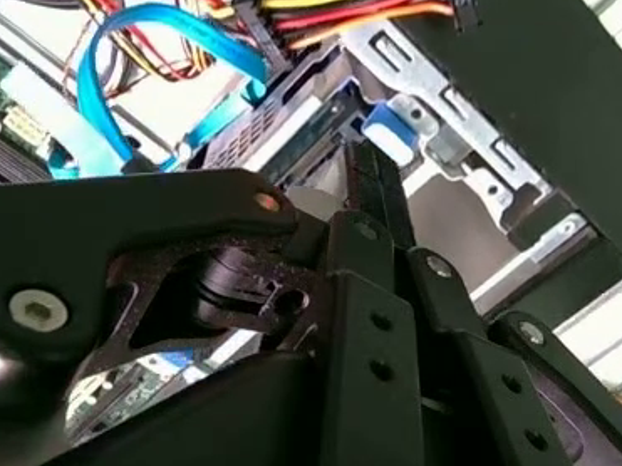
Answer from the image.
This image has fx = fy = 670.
<question>In terms of distance to the camera, which is greater: the spot at (x=426, y=426) or the spot at (x=124, y=381)?</question>
<answer>The spot at (x=124, y=381)</answer>
<question>How far does the camera sit from the spot at (x=569, y=186)? No need to be exact.</question>
<answer>About 186 millimetres</answer>
<question>Which one is deeper in the image, the spot at (x=421, y=284) or the spot at (x=108, y=443)?</question>
<answer>The spot at (x=421, y=284)</answer>
